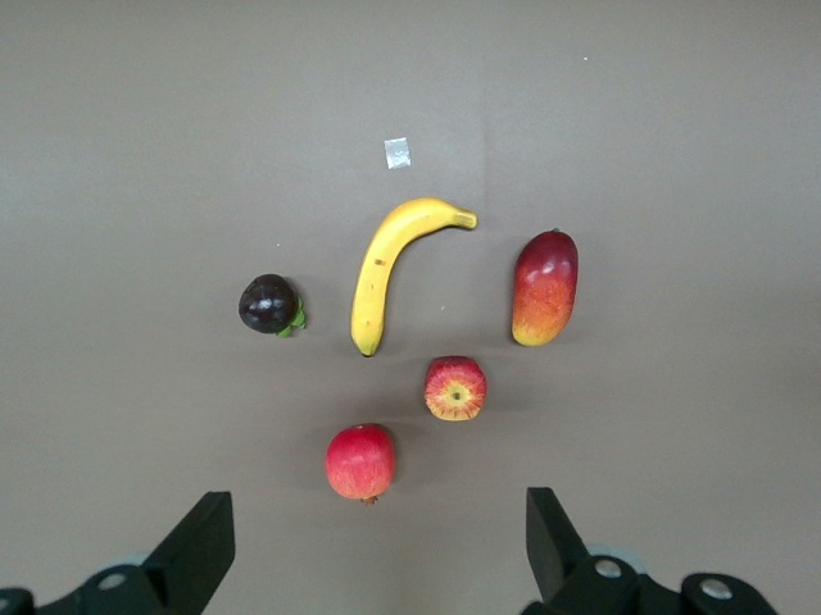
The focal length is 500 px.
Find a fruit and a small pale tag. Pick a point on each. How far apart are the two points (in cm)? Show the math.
Fruit: pixel (361, 463), depth: about 51.6 cm
Small pale tag: pixel (398, 154), depth: about 52.6 cm
Gap in the image plane: about 32.7 cm
Depth gap = 52.6 - 51.6 = 1.0 cm
Total distance = sqrt(gap in the image plane^2 + depth gap^2) = sqrt(32.7^2 + 1.0^2) = 32.7 cm
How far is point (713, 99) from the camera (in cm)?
50.6
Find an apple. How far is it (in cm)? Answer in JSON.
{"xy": [456, 387], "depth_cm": 50.5}
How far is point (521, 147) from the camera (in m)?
0.521
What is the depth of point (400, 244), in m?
0.509
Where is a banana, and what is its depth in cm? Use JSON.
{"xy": [390, 263], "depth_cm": 51.5}
